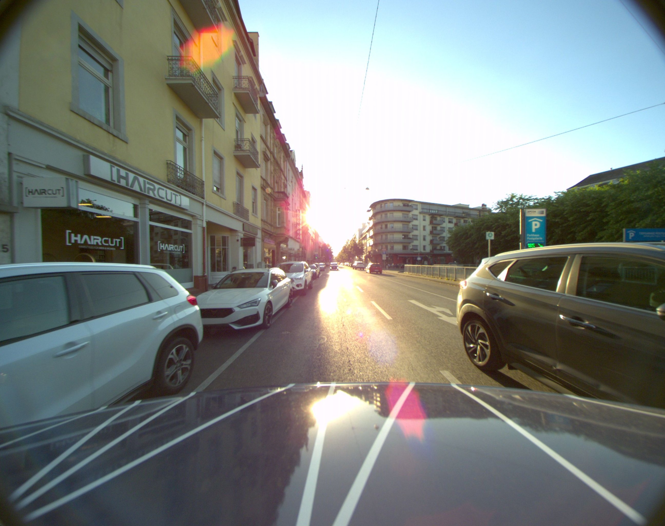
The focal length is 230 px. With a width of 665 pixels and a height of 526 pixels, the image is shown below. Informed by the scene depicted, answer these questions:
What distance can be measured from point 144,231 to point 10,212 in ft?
10.5

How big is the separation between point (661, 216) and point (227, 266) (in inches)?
1008

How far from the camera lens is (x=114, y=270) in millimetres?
11730

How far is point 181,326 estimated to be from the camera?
3043mm

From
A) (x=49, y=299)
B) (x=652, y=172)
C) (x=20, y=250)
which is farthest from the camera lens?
(x=652, y=172)

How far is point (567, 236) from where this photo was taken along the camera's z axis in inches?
791

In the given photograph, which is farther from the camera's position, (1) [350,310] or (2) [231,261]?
(2) [231,261]

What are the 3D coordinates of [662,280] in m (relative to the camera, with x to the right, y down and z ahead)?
(2.53, 0.11, 1.80)

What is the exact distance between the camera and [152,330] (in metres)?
2.57

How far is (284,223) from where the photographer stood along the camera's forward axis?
24940mm

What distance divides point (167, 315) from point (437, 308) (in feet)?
25.9

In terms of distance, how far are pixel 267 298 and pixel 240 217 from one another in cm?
1129

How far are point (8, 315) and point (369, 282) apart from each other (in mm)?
17621

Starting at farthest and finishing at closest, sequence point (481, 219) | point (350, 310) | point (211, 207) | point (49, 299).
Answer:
1. point (481, 219)
2. point (211, 207)
3. point (350, 310)
4. point (49, 299)

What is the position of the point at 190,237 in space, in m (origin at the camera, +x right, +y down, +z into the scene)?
(-6.60, -1.27, 10.76)

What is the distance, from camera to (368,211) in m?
76.0

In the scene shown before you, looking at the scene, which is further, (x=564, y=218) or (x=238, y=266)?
(x=564, y=218)

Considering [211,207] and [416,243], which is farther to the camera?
[416,243]

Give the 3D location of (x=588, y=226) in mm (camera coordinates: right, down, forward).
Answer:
(20012, -3082, 18321)

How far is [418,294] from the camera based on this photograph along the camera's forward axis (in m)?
11.9

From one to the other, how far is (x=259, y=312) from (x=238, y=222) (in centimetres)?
1194

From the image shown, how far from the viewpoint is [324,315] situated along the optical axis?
7548 millimetres

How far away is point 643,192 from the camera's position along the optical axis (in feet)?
46.3
